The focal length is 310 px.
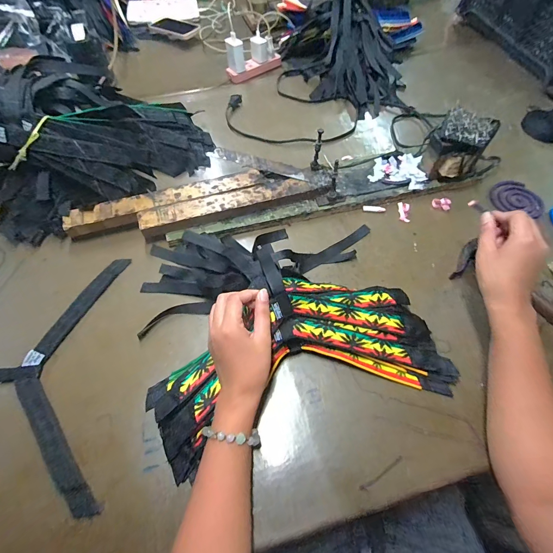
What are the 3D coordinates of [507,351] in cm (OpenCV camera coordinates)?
(26.0, 8.4, 35.4)

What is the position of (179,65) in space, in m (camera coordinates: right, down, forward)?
(-0.290, -0.635, 0.946)

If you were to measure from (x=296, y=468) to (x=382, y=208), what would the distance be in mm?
419

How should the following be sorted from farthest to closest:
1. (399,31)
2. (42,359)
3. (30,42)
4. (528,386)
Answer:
(399,31) > (30,42) > (42,359) > (528,386)

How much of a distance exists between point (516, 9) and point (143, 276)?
106.6cm

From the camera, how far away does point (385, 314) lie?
1.355 feet

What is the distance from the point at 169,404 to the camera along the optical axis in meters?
0.364

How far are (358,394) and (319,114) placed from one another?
592mm

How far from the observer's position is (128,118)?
0.526m

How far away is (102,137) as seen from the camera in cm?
49.9

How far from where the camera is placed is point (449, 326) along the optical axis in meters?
0.443

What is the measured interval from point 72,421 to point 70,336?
0.114 m

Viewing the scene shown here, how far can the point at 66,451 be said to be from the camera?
1.226 feet

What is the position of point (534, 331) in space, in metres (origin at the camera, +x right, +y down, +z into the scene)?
(0.285, 0.061, 0.348)

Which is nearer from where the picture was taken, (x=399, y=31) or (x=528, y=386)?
(x=528, y=386)

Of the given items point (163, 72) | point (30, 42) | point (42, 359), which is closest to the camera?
point (42, 359)

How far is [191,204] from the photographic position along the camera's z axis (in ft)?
1.685

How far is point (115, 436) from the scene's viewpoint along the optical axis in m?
0.380

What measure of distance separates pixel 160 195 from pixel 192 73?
2.156 ft

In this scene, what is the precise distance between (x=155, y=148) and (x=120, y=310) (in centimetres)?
30.7

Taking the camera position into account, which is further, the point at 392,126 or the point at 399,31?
the point at 399,31

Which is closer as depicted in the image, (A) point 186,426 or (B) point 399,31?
(A) point 186,426

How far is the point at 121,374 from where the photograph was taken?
41.3 centimetres
